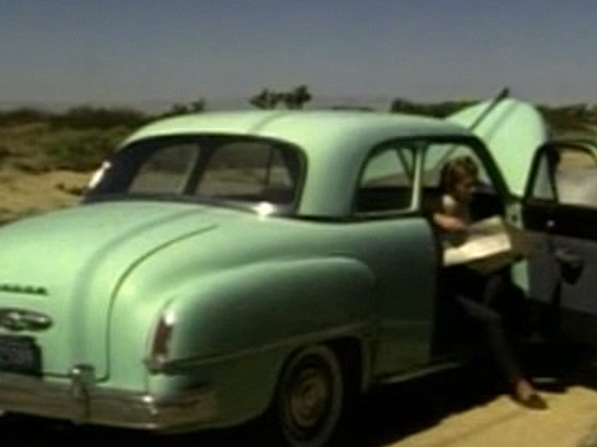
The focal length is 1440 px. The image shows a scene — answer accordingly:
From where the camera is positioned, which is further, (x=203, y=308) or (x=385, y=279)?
(x=385, y=279)

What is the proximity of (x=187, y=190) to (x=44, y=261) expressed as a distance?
4.12 feet

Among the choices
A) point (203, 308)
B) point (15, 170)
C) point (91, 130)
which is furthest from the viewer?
point (91, 130)

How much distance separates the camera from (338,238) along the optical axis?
7.02 m

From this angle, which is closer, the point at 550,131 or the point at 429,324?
the point at 429,324

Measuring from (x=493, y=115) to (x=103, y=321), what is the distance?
408cm

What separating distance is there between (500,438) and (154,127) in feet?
8.38

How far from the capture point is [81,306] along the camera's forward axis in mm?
6122

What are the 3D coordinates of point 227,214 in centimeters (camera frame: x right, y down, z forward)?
(-34, -4, 695)

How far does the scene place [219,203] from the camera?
7.11m

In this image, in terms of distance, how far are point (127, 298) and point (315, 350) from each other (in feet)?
3.70

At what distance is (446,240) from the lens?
8.00 metres

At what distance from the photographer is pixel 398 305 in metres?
7.40

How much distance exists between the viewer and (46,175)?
145 feet

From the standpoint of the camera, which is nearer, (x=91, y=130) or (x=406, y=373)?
(x=406, y=373)

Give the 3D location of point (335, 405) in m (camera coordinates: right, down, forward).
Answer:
(0.18, 0.88, 7.03)

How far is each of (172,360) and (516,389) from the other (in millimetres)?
2954

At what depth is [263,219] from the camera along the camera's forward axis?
271 inches

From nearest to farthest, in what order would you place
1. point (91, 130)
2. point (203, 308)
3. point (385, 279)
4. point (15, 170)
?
point (203, 308) → point (385, 279) → point (15, 170) → point (91, 130)

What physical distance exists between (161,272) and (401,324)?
68.4 inches

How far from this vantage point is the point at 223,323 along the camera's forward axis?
6.08m

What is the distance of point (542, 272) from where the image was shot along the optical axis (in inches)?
336

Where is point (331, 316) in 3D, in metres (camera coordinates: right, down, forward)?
(0.16, 0.44, 6.77)
